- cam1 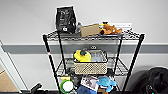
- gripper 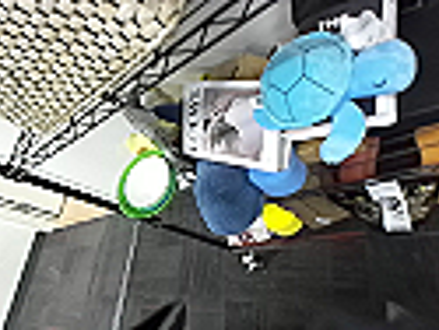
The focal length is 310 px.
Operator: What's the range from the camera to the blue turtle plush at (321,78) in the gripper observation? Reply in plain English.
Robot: The distance from the camera to the blue turtle plush at (321,78) in the gripper observation is 15.1 in.
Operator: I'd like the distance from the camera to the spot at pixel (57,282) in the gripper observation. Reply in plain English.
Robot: The distance between the lens and the spot at pixel (57,282) in the gripper observation is 98.5 in.
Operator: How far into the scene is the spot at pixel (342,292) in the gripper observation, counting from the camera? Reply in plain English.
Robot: Measured from the camera, the spot at pixel (342,292) in the gripper observation is 41.7 in away.
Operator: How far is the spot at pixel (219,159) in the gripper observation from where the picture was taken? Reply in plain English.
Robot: The depth of the spot at pixel (219,159) in the gripper observation is 26.4 in.
